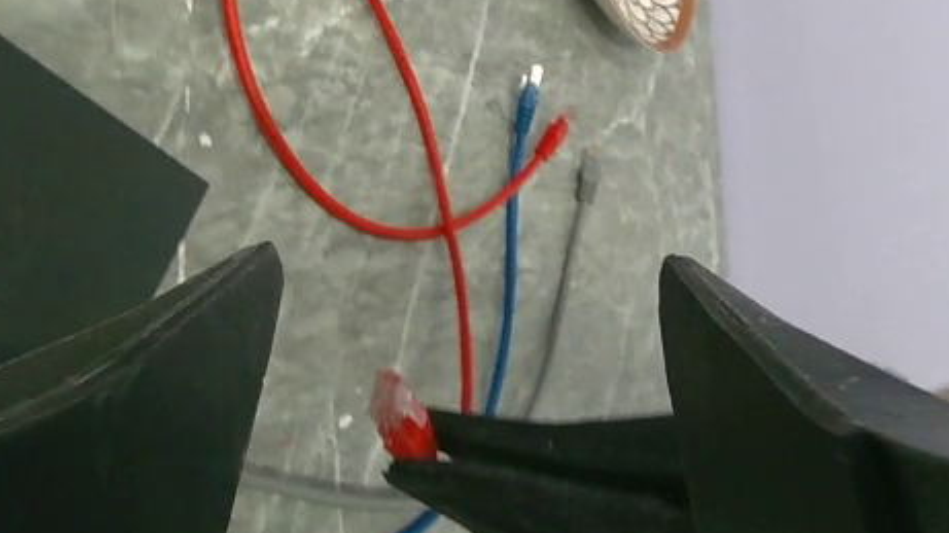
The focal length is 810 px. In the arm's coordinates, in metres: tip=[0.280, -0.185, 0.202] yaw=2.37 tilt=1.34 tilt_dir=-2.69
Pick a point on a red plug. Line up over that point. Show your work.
Red plug: pixel (400, 414)
Where the gripper would land: (31, 311)
Offset right in the picture ≈ 0.048 m
Offset up in the picture ≈ -0.028 m
Picture right, in the arm's axes = (cos(yaw), sin(yaw)) = (cos(2.37), sin(2.37)) = (-0.717, 0.697)
Picture up, in the arm's axes = (-sin(yaw), cos(yaw)) = (-0.697, -0.717)
Move = offset right · picture right + offset up · picture up = 0.048 · (-0.717, 0.697) + (-0.028) · (-0.697, -0.717) = (-0.015, 0.054) m
Goal = tip + move = (0.280, -0.185) + (-0.015, 0.054) = (0.265, -0.131) m
Length of the move = √((-0.015)² + 0.054²) = 0.056 m
Lined up already (within 0.02 m)? 0.056 ≥ 0.02, so no
